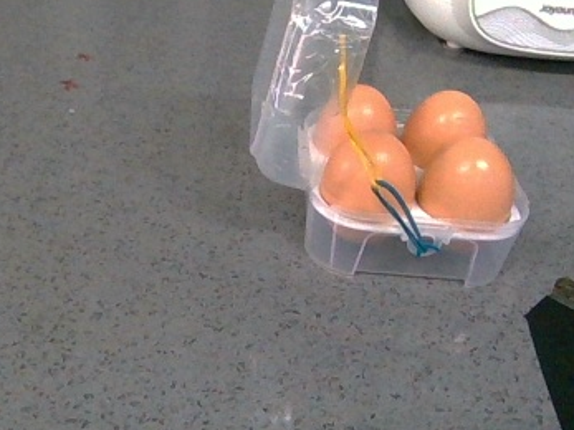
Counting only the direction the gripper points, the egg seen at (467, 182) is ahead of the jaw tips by 17 cm.
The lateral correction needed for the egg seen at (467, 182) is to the right.
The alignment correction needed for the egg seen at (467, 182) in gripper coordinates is 11 cm right and 8 cm down.
